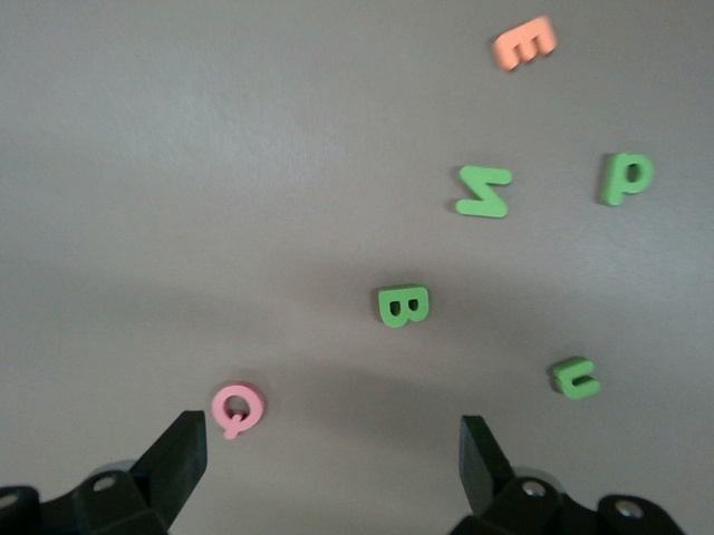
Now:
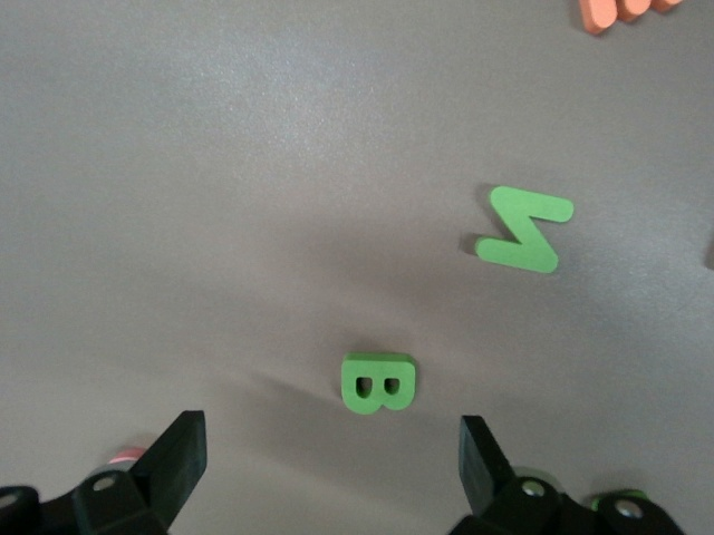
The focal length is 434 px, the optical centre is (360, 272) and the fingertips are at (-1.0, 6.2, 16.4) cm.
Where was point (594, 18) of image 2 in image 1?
[505, 63]
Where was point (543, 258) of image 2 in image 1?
[498, 207]
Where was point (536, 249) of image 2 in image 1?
[493, 202]
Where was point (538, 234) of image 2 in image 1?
[492, 193]
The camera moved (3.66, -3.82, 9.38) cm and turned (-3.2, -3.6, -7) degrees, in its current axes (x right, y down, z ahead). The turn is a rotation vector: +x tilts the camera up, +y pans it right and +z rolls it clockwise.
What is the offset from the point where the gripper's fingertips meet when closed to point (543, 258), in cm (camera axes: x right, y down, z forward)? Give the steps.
Same point in image 1: (498, 207)
Lens distortion: small
With the camera's turn undone = (498, 207) rotated by (3.2, 3.6, 7) degrees = (539, 200)
Parallax in y = 200 - 258 = -58 px
Pixels from centre = 200 - 272 = -72 px
Depth = (focal length × move down - pixels from centre × move ahead) / parallax = (434 × (-3.82) - (-72) × 9.38) / (-58) = (-1657.88 - (-675.36)) / (-58) = -982.52 / (-58) = 16.9 cm
Right of the camera = (x - centre x) × depth / focal length = (543 - 360) × 16.9 / 434 = 7.1 cm
Down from the camera = (y - centre y) × depth / focal length = (258 - 272) × 16.9 / 434 = -0.5 cm
From the fingertips = (right, down, depth) - fingertips = (7.1, -0.5, 16.9) - (-1.0, 6.2, 16.4) = (8.1, -6.7, 0.5) cm
Would closing now pinch that exact spot? no
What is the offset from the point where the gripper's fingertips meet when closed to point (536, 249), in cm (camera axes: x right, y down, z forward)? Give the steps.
Same point in image 1: (493, 202)
Lens distortion: small
With the camera's turn undone = (493, 202) rotated by (3.2, 3.6, 7) degrees = (534, 194)
Parallax in y = 194 - 249 = -55 px
Pixels from centre = 194 - 272 = -78 px
Depth = (focal length × move down - pixels from centre × move ahead) / parallax = (434 × (-3.82) - (-78) × 9.38) / (-55) = (-1657.88 - (-731.64)) / (-55) = -926.24 / (-55) = 16.8 cm
Right of the camera = (x - centre x) × depth / focal length = (536 - 360) × 16.8 / 434 = 6.8 cm
Down from the camera = (y - centre y) × depth / focal length = (249 - 272) × 16.8 / 434 = -0.9 cm
From the fingertips = (right, down, depth) - fingertips = (6.8, -0.9, 16.8) - (-1.0, 6.2, 16.4) = (7.8, -7.1, 0.4) cm
Would closing now pinch that exact spot? no
